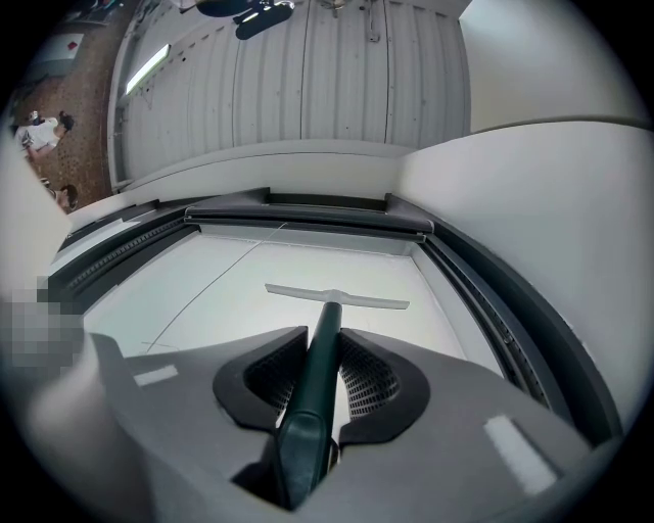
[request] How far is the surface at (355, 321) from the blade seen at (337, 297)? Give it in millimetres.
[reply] 91 mm
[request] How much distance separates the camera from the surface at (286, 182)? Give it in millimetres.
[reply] 1032 mm
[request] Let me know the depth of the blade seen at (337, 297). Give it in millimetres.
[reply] 161 mm
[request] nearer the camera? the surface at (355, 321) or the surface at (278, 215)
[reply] the surface at (355, 321)
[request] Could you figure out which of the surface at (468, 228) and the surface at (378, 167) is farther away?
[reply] the surface at (378, 167)
